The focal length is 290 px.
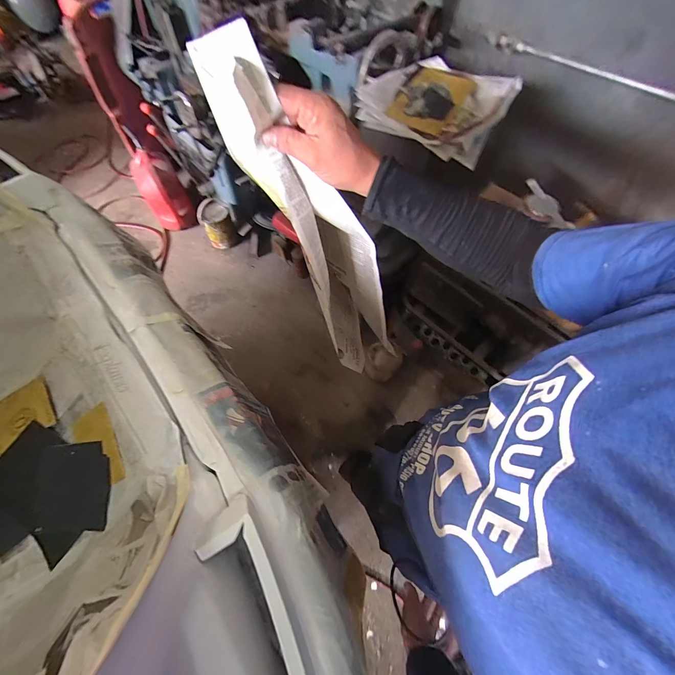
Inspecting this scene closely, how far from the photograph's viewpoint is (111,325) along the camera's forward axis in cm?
56.0

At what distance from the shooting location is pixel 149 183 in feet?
5.318

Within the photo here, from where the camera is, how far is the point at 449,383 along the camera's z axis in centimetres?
140.0

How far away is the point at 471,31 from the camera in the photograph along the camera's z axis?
1.075 meters

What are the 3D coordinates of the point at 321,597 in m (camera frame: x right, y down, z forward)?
(-0.021, 0.358, 0.400)

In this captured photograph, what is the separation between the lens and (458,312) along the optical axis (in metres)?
1.199

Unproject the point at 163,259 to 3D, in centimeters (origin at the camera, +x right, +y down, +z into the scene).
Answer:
(-101.7, -45.5, 169.6)

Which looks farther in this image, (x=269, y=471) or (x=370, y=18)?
(x=370, y=18)

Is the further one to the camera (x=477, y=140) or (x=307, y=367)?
(x=307, y=367)

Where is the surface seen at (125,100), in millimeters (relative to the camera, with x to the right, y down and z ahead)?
(-1134, -1265, 1551)

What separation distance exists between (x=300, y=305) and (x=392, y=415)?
0.759 meters

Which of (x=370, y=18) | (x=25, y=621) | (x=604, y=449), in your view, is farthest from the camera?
(x=370, y=18)

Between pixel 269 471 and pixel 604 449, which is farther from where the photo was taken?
pixel 269 471

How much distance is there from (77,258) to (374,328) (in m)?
0.665

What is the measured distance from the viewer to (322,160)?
295 millimetres

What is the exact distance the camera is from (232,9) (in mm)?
931

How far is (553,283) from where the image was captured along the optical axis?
29.3cm

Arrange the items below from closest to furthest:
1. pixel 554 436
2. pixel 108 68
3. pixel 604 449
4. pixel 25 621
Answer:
pixel 604 449, pixel 554 436, pixel 25 621, pixel 108 68

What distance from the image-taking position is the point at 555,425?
0.627 feet

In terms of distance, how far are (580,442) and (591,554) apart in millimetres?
56

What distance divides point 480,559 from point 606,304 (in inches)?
9.14

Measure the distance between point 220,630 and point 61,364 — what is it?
1.814 ft

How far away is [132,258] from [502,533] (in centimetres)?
84.1
